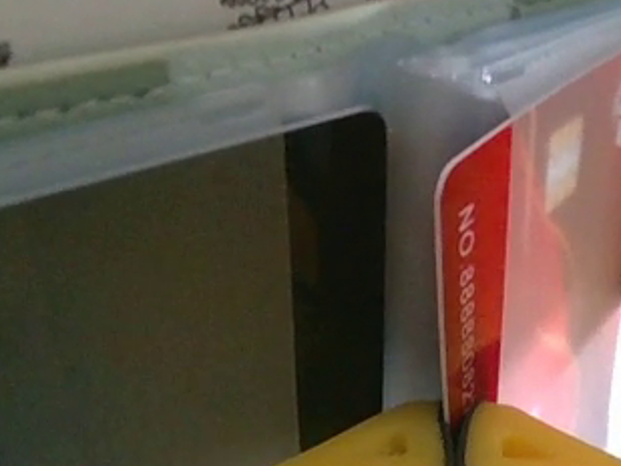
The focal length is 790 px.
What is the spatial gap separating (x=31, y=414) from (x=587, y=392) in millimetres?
86

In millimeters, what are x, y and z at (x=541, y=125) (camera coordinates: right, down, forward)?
(26, -12, 86)

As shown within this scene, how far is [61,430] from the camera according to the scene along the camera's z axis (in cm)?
7.7

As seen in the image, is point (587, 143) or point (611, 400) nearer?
point (587, 143)

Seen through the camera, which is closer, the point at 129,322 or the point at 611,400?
the point at 129,322

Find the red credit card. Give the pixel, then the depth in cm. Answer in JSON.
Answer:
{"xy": [543, 221], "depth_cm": 9.4}

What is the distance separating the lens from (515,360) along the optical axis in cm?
10.0

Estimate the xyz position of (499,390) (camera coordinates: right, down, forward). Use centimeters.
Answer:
(2.4, 2.0, 9.9)

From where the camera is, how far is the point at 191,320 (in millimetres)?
80

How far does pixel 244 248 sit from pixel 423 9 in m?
0.032

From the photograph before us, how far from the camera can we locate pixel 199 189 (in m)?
0.074

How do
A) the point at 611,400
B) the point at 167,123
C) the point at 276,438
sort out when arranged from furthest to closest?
the point at 611,400 > the point at 276,438 > the point at 167,123

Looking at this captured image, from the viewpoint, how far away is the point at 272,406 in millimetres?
90

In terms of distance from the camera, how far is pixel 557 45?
85mm

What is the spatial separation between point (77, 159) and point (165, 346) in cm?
2.1

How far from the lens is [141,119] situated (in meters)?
0.069

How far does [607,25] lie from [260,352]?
0.057 metres

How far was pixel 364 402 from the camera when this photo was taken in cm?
9.5
